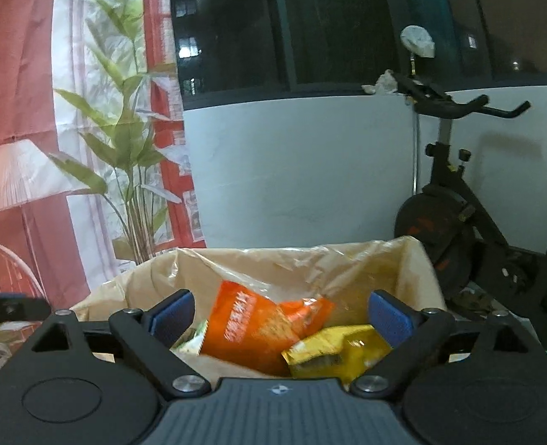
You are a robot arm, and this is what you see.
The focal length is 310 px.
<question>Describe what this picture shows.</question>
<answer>A black gripper with blue pads is in front of an open tan container holding crinkly orange and yellow packages, with a leafy plant, red and white fabric and an exercise bike in the background.</answer>
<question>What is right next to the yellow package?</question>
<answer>A crinkled orange package is right next to the yellow one.</answer>
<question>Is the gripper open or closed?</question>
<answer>The gripper is open.</answer>
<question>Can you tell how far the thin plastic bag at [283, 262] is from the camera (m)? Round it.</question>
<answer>Around 0.3 meters.</answer>
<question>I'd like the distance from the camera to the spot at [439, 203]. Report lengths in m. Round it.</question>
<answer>Around 1.1 meters.</answer>
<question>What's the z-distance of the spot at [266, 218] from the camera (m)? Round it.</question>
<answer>Around 1.2 meters.</answer>
